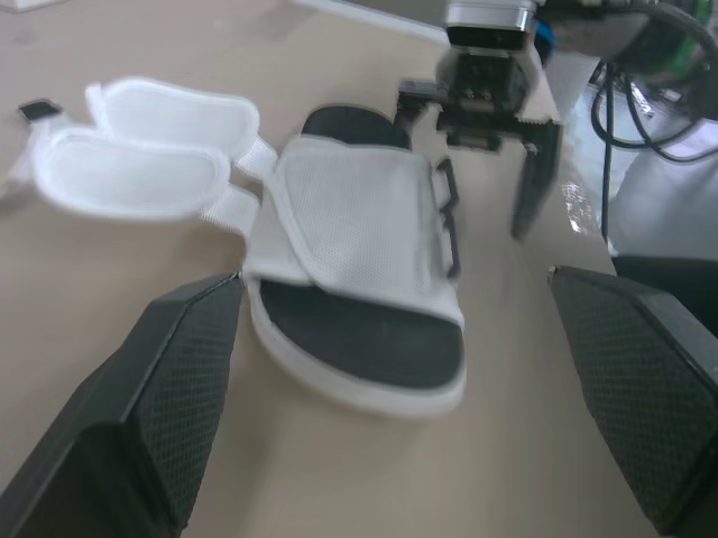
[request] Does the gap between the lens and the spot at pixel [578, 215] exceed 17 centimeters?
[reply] yes
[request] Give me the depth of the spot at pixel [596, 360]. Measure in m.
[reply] 0.083 meters.
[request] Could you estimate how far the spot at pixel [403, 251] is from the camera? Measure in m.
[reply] About 0.234 meters from the camera.
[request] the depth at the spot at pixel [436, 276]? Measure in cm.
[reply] 22.9 centimeters, roughly.
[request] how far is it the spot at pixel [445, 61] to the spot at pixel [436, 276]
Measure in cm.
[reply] Around 15.0 centimeters.
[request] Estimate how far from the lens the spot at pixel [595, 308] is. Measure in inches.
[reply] 3.3 inches.
